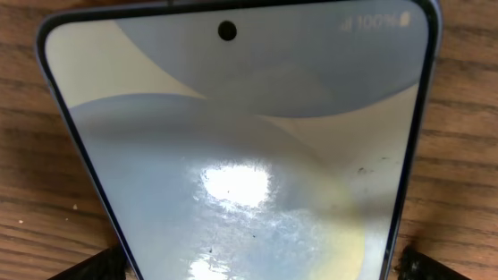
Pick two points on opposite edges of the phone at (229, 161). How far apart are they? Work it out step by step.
True size ≈ 8.4 cm
Edges: (83, 161), (411, 161)
Size in pixels = 411 - 83 = 328 px
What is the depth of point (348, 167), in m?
0.074
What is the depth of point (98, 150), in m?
0.072
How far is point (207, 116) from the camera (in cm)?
6.5
